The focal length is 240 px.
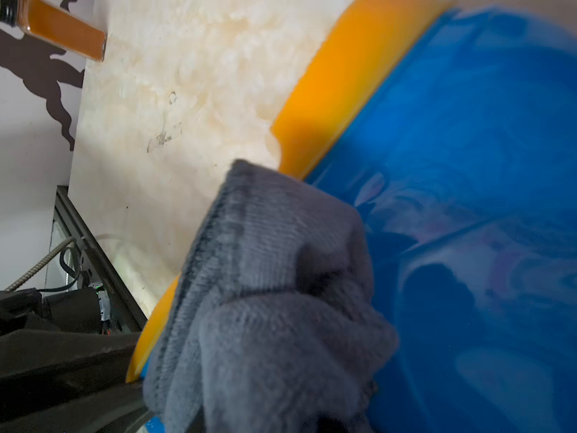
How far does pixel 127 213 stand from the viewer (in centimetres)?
29.0

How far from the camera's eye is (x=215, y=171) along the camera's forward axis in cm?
20.1

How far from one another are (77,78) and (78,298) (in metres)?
0.397

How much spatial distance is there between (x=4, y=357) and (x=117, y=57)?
351 millimetres

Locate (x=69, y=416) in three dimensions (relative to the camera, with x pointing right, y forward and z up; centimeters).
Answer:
(-9.0, 9.4, -7.7)

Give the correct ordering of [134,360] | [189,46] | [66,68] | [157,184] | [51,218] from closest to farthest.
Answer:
[134,360], [189,46], [157,184], [66,68], [51,218]

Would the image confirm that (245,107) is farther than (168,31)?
No

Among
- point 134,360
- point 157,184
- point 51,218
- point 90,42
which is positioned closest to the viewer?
point 134,360

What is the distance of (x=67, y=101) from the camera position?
0.423m

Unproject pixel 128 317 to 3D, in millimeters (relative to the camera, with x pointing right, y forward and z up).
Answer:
(-193, 276, -113)

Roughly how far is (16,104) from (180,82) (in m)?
0.400

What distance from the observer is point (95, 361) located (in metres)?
0.109

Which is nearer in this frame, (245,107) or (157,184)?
(245,107)

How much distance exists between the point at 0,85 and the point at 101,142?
8.74 inches

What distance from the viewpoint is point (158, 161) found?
0.250 metres

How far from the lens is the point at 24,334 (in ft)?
0.349

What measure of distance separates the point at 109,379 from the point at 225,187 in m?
0.111

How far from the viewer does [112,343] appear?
11.5 centimetres

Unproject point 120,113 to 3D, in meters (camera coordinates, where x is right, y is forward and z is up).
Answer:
(-0.226, 0.300, 0.129)

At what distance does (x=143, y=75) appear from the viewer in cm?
26.7

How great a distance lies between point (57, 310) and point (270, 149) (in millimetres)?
305

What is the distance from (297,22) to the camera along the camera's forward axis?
15.6cm

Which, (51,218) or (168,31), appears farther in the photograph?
(51,218)
